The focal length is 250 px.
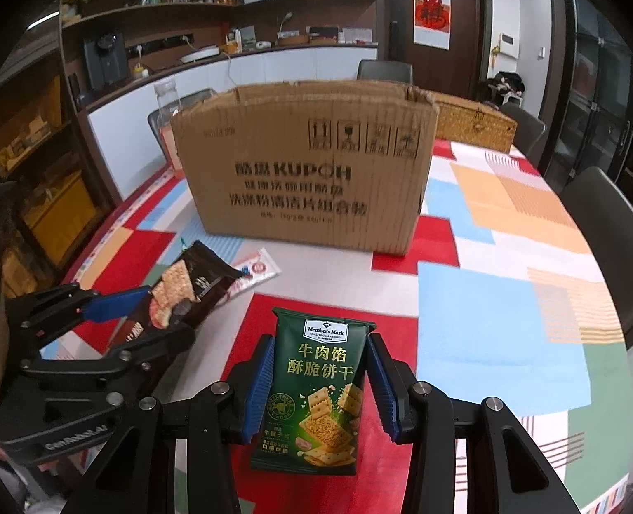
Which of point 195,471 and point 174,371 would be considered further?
point 174,371

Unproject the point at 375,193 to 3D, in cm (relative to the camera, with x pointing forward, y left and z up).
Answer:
(20.1, -4.8, 5.2)

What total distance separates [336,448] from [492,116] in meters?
0.67

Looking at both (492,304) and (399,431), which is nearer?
(399,431)

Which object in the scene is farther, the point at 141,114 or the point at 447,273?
the point at 141,114

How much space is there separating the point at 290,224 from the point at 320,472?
0.21m

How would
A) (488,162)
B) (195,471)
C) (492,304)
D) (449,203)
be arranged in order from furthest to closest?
1. (488,162)
2. (449,203)
3. (492,304)
4. (195,471)

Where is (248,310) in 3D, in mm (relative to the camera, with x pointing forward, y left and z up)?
(219, 61, -47)

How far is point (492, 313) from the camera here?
19.8cm

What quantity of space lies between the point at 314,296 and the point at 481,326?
15.8cm

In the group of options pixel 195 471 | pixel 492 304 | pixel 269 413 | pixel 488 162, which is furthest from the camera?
pixel 488 162

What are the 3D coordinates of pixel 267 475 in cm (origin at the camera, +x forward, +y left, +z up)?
(12.3, 3.5, -14.7)

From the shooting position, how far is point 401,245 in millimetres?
237

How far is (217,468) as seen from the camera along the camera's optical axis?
40mm

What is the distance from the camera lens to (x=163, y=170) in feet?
1.50

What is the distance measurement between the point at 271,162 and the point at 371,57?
6.273 feet

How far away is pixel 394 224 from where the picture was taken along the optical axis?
22.0 cm

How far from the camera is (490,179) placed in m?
0.37

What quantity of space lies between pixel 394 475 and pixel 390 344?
10.5 cm

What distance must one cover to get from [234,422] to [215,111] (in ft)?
0.69

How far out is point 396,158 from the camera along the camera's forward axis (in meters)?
0.17

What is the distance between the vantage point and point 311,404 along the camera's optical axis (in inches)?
3.80

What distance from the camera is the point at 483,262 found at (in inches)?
9.46
